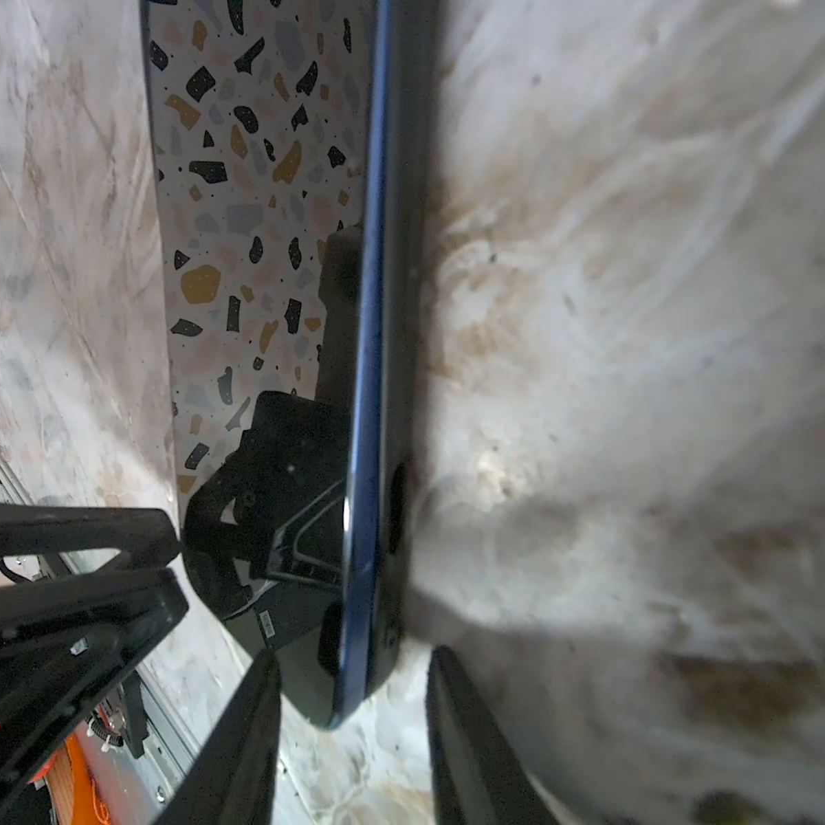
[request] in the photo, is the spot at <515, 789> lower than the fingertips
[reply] yes
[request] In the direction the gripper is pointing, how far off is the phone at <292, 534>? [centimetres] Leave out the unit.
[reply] 2.3
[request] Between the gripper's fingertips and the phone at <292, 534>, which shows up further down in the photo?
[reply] the gripper's fingertips
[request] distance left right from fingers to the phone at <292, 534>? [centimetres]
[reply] left 1.4
